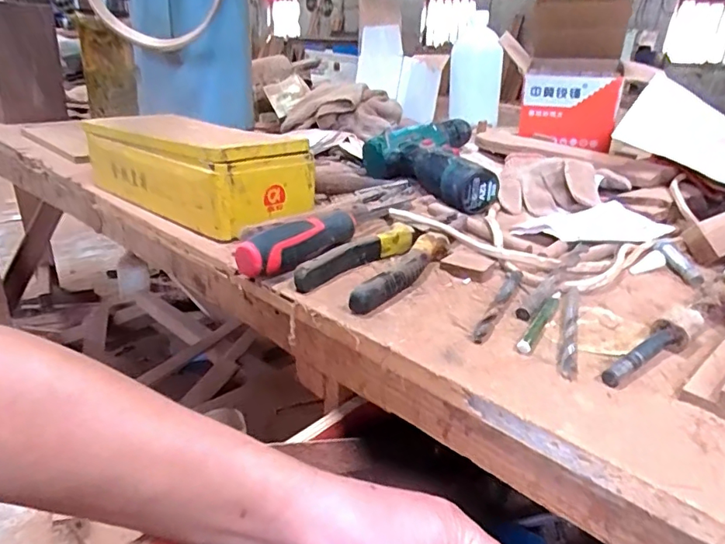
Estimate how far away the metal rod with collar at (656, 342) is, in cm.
29.1
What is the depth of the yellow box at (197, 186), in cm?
50.3
